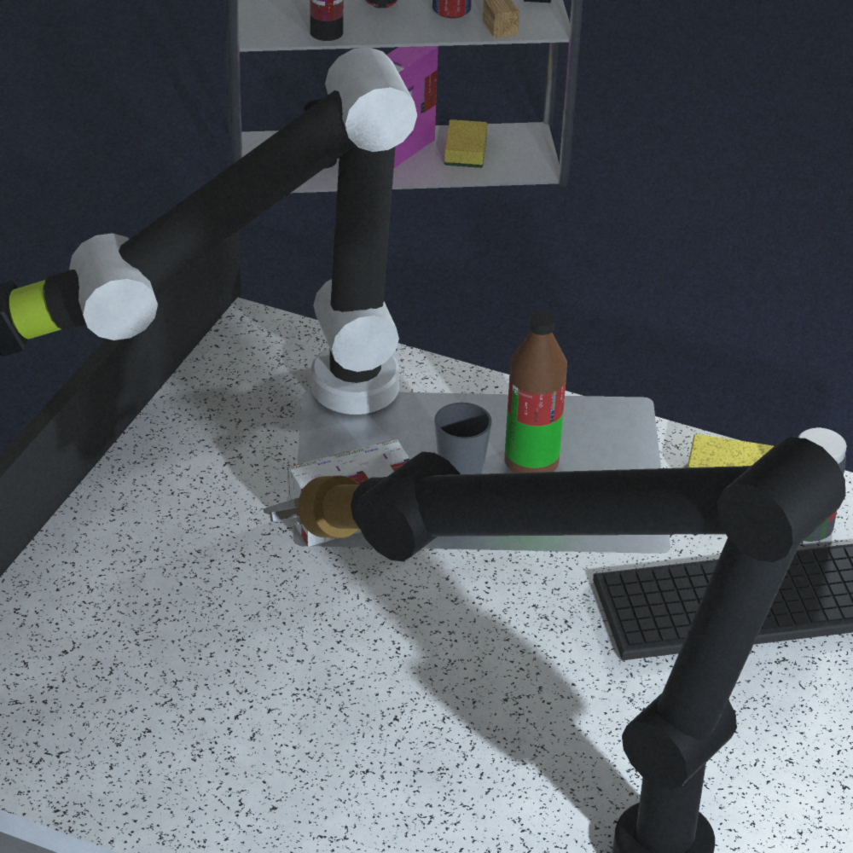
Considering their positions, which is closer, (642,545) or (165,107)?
(642,545)

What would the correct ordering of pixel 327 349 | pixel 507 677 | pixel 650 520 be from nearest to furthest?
pixel 650 520
pixel 507 677
pixel 327 349

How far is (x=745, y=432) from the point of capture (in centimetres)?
387.4

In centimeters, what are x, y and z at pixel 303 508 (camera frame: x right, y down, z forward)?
(-12.6, 8.4, 239.9)

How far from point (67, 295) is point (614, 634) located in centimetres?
71.4

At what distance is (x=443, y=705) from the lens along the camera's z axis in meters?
2.514

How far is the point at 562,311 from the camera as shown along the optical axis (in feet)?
13.506

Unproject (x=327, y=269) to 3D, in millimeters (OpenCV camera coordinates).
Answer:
(-175, -279, 4194)

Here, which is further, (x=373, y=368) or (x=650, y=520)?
(x=373, y=368)

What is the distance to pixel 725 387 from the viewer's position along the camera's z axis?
13.003ft

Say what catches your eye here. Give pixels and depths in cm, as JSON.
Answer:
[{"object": "keyboard", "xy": [676, 590], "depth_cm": 264.1}, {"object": "bottle", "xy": [536, 399], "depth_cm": 273.0}]

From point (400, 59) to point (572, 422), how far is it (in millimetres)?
1626

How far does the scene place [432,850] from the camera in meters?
2.359

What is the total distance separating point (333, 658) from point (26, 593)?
359 millimetres

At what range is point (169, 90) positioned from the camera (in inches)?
182.95

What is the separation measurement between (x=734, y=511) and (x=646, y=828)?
0.457 m

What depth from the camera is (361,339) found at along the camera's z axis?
282.2 centimetres

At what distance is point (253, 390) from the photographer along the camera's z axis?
292.1cm
